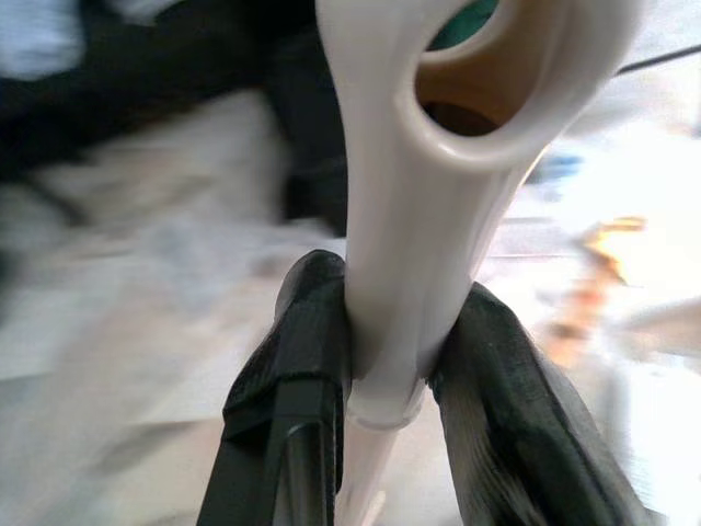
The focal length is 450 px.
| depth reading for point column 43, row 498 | 83.4 cm |
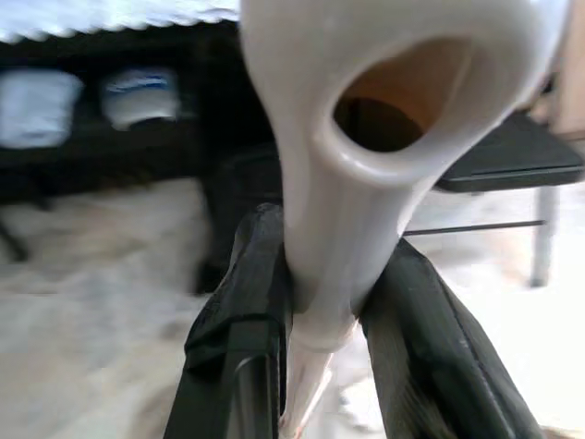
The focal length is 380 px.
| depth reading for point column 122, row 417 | 82.2 cm |
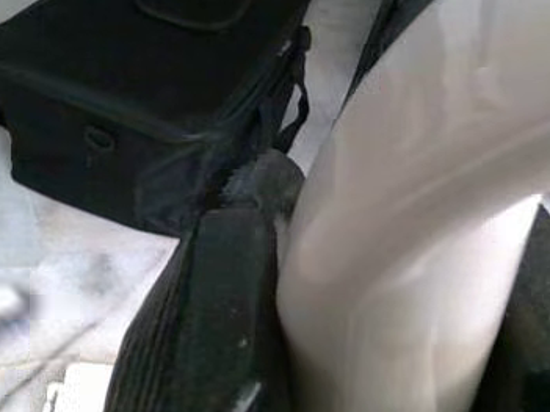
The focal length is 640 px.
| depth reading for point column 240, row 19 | 94.3 cm |
